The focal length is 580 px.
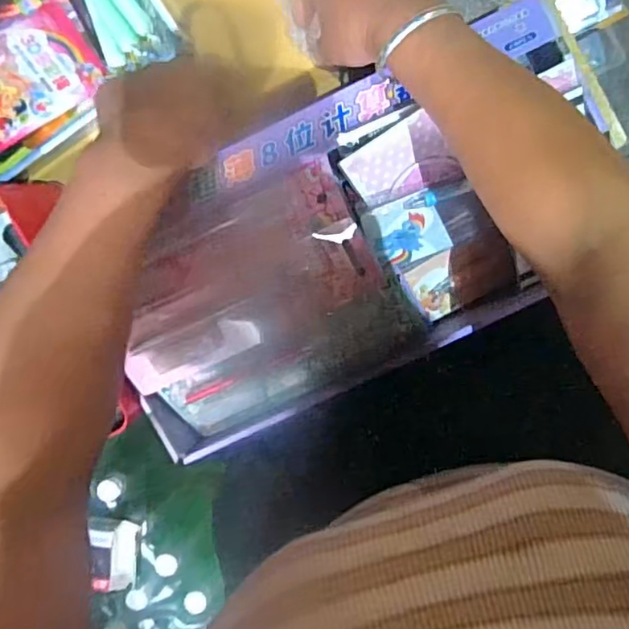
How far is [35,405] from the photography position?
0.971ft

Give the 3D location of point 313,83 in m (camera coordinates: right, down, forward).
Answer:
(-0.001, -0.189, 0.453)

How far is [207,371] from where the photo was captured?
45.3cm

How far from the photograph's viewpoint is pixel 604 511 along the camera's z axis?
231 millimetres

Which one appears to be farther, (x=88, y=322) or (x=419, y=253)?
(x=419, y=253)

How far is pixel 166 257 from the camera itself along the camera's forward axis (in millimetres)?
424

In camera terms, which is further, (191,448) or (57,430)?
(191,448)

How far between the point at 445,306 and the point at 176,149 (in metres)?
0.225

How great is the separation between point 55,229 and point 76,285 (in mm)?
35

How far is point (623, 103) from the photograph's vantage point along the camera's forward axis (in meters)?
0.881

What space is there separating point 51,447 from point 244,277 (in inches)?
6.73

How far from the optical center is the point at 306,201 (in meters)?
0.406

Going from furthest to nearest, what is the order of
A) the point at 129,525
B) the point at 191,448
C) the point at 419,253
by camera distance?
the point at 129,525
the point at 191,448
the point at 419,253

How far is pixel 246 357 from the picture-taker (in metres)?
0.450

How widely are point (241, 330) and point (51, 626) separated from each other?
0.660ft

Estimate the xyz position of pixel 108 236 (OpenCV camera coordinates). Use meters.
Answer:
(-0.106, -0.044, 0.320)

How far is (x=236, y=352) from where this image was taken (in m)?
0.447

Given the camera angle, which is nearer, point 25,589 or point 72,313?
point 25,589

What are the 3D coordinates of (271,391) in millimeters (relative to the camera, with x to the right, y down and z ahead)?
(-29, 52, 459)

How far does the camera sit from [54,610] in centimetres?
28.6

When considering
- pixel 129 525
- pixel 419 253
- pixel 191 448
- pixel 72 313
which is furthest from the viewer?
pixel 129 525

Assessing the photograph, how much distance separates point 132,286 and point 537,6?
31.1 centimetres

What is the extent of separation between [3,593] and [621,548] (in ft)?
0.766
